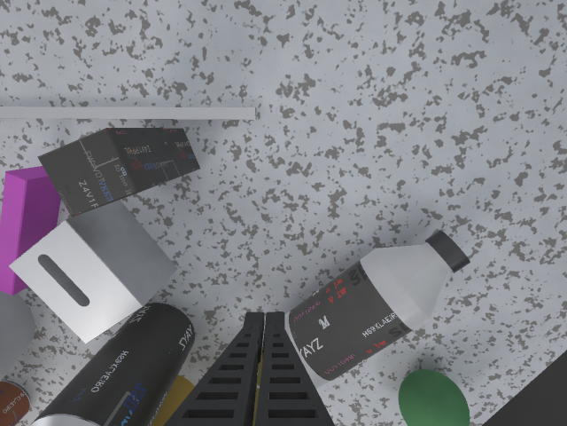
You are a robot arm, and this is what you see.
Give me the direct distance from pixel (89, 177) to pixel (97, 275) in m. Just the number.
0.092
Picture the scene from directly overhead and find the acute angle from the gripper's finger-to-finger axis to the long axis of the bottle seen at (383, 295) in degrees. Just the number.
41
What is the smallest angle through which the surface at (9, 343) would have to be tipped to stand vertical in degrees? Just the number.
13
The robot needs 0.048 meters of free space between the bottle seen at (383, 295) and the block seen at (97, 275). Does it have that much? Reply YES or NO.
YES
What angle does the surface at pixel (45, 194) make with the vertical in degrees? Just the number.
0
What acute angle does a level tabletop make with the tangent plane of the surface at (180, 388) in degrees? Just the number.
90
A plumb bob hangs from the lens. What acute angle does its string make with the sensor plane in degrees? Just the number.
73
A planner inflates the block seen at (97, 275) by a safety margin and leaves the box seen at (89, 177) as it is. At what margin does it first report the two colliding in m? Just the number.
0.037
